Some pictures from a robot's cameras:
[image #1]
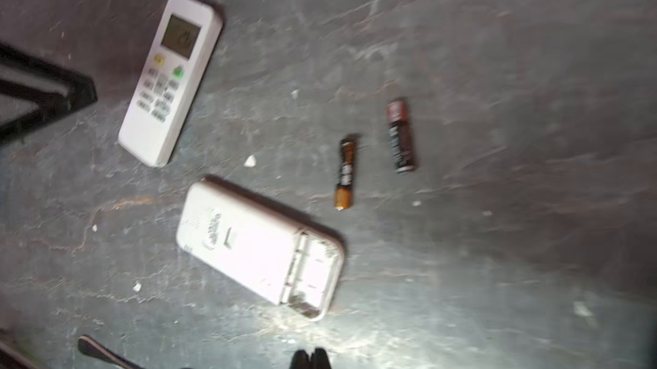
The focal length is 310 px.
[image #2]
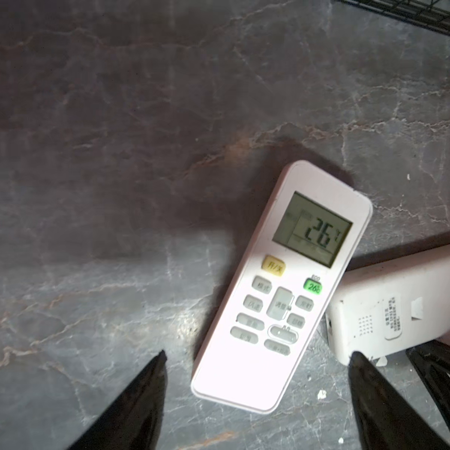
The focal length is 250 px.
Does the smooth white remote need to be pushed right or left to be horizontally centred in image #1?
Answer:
right
